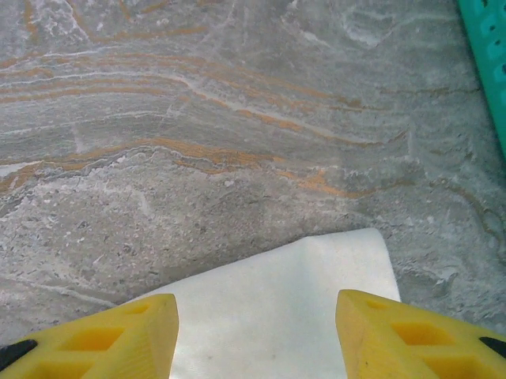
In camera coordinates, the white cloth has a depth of 13.9 cm.
